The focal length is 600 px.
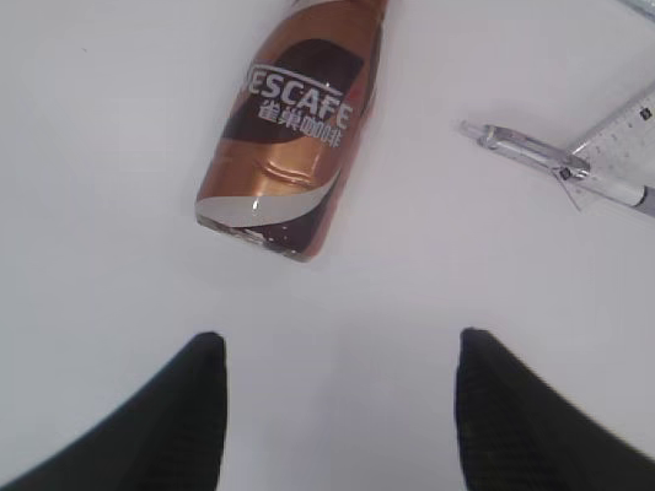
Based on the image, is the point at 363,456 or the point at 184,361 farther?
the point at 363,456

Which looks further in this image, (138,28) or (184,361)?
(138,28)

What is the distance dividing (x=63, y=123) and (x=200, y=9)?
85 millimetres

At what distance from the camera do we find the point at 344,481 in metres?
0.301

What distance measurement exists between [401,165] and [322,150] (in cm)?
7.0

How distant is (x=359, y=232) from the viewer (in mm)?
297

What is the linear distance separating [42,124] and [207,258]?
9.9 centimetres

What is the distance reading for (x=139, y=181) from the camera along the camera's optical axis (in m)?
0.289

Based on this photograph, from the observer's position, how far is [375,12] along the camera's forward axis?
0.253 meters

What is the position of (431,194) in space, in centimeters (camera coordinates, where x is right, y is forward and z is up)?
(5.2, 29.9, 2.5)

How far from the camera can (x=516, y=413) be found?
8.8 cm

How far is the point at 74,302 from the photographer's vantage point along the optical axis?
289mm

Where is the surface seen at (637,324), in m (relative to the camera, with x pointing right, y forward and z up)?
(0.156, 0.309, -0.040)

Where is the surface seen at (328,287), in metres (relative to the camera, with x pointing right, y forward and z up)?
(0.001, 0.297, -0.021)

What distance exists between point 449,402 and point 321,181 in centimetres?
13.6

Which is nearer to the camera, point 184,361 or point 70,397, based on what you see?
point 184,361

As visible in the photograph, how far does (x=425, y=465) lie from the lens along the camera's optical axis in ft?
0.997

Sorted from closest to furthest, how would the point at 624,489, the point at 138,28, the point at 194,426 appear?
the point at 624,489
the point at 194,426
the point at 138,28

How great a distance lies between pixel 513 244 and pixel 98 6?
0.760 ft

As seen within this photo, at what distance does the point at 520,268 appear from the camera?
304 millimetres

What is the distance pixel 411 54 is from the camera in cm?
29.6

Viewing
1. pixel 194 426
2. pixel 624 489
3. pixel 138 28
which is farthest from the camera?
pixel 138 28

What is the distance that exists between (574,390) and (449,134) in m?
0.143
